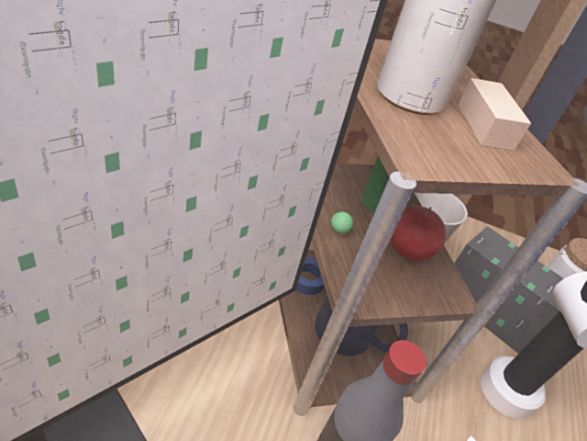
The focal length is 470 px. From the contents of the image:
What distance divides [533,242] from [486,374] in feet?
0.961

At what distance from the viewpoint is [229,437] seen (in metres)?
0.530

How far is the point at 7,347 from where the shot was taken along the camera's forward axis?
0.293 m

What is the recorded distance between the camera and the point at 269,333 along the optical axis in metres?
0.638

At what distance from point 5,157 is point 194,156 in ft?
0.346

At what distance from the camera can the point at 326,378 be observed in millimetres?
592

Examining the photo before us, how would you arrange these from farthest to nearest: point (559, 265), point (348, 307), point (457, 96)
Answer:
1. point (559, 265)
2. point (457, 96)
3. point (348, 307)

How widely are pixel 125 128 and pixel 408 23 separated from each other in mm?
243

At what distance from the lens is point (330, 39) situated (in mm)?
307

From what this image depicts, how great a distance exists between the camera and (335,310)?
435mm

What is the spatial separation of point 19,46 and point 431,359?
2.020 ft

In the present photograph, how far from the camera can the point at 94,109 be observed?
0.229 meters

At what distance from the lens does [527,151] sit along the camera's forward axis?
1.318ft

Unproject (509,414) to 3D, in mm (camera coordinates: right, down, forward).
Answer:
(278, 250, 610)

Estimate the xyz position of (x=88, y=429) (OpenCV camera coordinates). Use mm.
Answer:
(-215, 219, 498)

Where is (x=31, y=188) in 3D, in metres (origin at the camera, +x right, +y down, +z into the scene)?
(-0.129, -0.016, 0.235)

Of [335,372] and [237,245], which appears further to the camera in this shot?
[335,372]

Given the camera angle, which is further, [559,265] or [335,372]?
[559,265]

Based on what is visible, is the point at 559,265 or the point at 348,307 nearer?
the point at 348,307

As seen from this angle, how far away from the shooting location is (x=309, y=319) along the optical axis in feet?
2.144

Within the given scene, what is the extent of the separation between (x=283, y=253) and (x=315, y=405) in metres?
0.230

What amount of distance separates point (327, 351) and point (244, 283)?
0.110 metres

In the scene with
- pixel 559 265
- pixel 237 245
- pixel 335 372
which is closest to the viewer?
pixel 237 245
